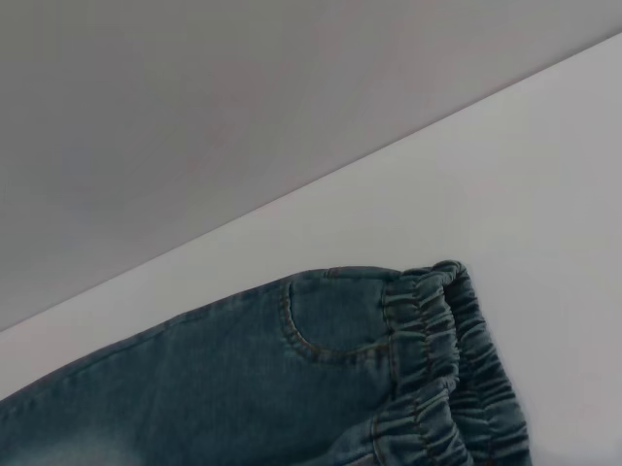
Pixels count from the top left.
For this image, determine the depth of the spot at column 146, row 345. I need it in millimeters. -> Maybe 473 mm.
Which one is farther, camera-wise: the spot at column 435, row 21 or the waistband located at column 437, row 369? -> The spot at column 435, row 21, I'd say.
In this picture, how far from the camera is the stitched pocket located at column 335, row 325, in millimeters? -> Looks like 386 mm.
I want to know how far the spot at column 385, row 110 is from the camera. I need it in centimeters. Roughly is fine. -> It's about 45 cm away.
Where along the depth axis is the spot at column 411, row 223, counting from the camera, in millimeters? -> 422 mm from the camera.
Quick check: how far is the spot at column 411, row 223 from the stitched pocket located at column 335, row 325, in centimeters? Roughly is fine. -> Approximately 9 cm.
